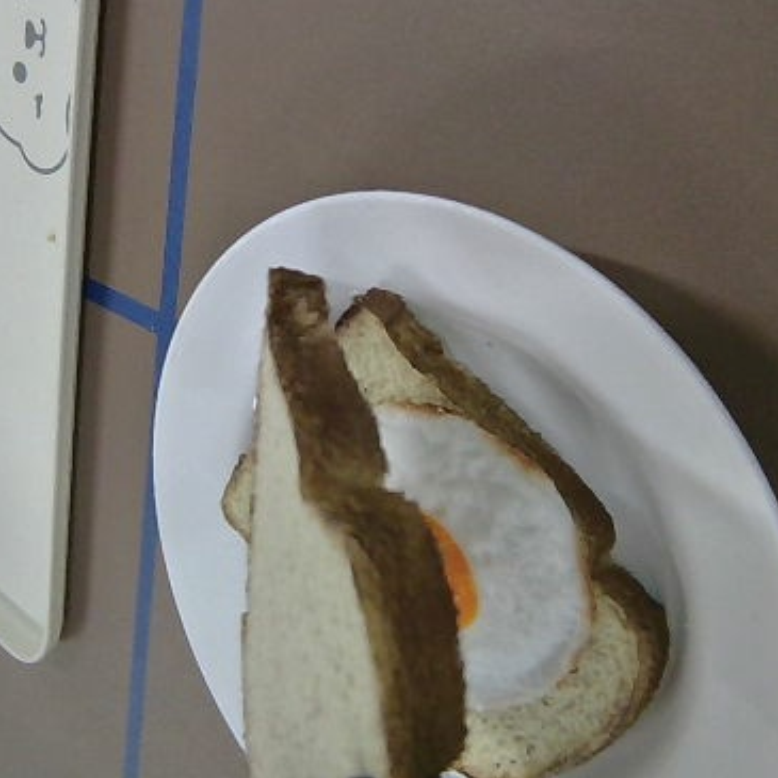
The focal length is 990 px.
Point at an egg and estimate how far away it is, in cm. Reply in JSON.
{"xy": [501, 525], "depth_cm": 26.1}
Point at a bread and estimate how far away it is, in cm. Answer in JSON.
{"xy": [354, 687], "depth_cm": 12.7}
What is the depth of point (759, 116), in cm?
23.0
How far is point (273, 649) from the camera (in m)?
0.15
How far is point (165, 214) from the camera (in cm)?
38.7
